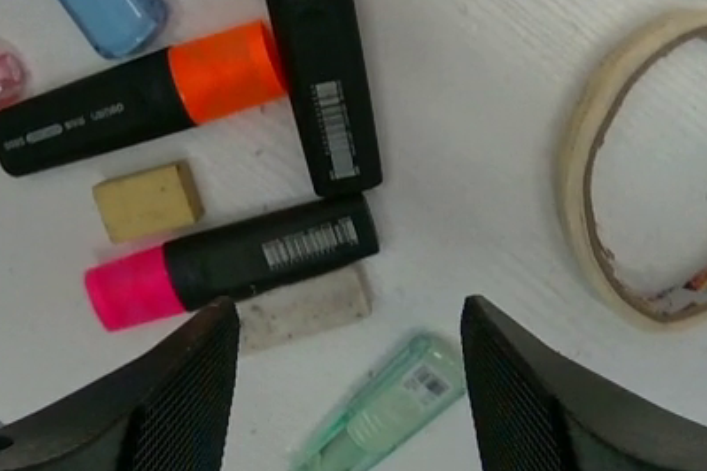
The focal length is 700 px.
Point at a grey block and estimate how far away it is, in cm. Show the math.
Location: (303, 308)
Edge pixels: (295, 285), (311, 336)
Apparent size = sqrt((311 - 295)^2 + (336 - 285)^2) = 53 px
Physical size ≈ 2.0 cm
Depth = focal length * physical size / apparent size = 700 * 2.0 / 53 = 26.4 cm
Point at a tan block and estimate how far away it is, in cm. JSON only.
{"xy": [147, 200], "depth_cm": 24.0}
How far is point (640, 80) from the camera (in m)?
0.228
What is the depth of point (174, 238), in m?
0.255
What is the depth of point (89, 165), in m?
0.250
